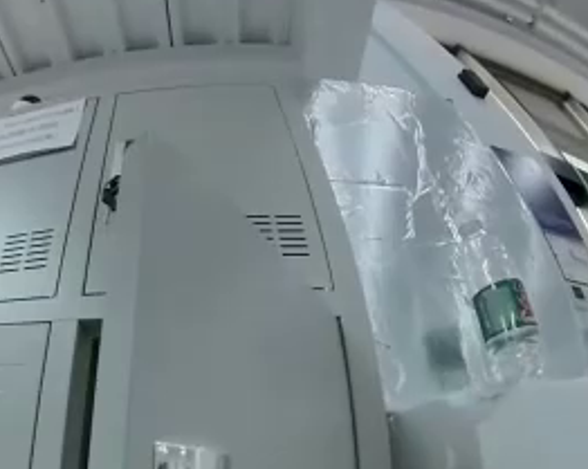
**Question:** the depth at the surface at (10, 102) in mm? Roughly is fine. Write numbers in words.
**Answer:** one thousand one hundred sixty-one millimetres

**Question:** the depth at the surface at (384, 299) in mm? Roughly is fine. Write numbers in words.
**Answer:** four hundred fourteen millimetres

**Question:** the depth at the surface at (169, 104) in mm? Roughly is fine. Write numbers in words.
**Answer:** five hundred thirty-five millimetres

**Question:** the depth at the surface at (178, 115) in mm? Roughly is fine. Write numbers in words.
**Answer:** five hundred sixteen millimetres

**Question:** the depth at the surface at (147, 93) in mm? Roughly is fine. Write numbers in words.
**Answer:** five hundred fifty-three millimetres

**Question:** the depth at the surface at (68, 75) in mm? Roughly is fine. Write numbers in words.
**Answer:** one thousand two hundred fifty-six millimetres

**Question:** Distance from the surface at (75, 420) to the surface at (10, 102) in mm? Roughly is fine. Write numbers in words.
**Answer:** one thousand five hundred forty-two millimetres

